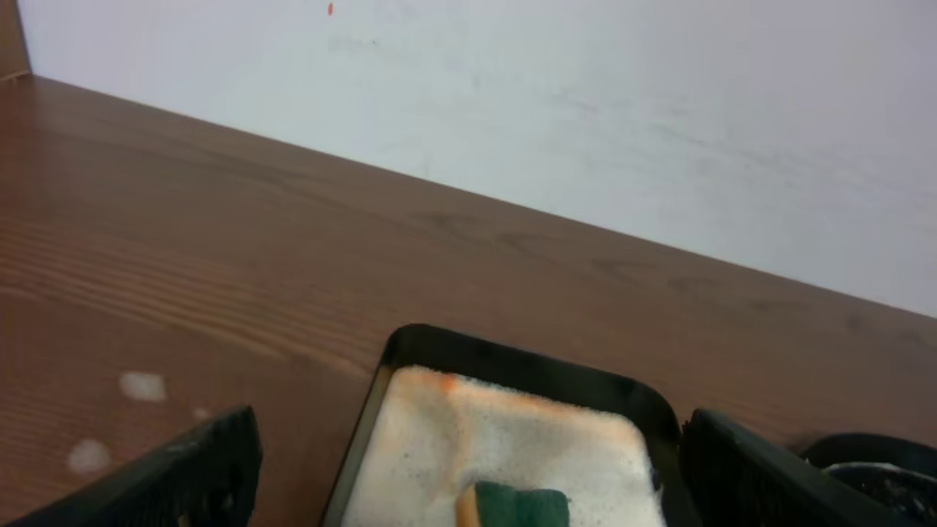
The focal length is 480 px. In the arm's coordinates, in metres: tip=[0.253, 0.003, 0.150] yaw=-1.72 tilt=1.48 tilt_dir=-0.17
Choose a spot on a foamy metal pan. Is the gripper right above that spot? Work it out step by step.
Foamy metal pan: pixel (428, 346)
Where the gripper would land: below the image
Error right in the image ≈ 0.006 m
Error up in the image ≈ 0.176 m
Image right, in the arm's axes = (cos(yaw), sin(yaw)) = (cos(-1.72), sin(-1.72)) = (-0.149, -0.989)
Image up, in the arm's axes = (-sin(yaw), cos(yaw)) = (0.989, -0.149)
Move = error right × image right + error up × image up = 0.006 × (-0.149, -0.989) + 0.176 × (0.989, -0.149) = (0.173, -0.032) m
Goal = tip + move = (0.253, 0.003) + (0.173, -0.032) = (0.426, -0.029) m
Distance to move = √(0.173² + (-0.032)²) = 0.176 m
Lined up (within 0.02 m)? 0.176 ≥ 0.02, so no
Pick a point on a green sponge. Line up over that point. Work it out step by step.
Green sponge: pixel (492, 505)
Where the gripper would land: below the image
Error right in the image ≈ 0.046 m
Error up in the image ≈ 0.070 m
Image right, in the arm's axes = (cos(yaw), sin(yaw)) = (cos(-1.72), sin(-1.72)) = (-0.149, -0.989)
Image up, in the arm's axes = (-sin(yaw), cos(yaw)) = (0.989, -0.149)
Move = error right × image right + error up × image up = 0.046 × (-0.149, -0.989) + 0.070 × (0.989, -0.149) = (0.062, -0.056) m
Goal = tip + move = (0.253, 0.003) + (0.062, -0.056) = (0.315, -0.053) m
Distance to move = √(0.062² + (-0.056)²) = 0.084 m
Lined up already (within 0.02 m)? 0.084 ≥ 0.02, so no
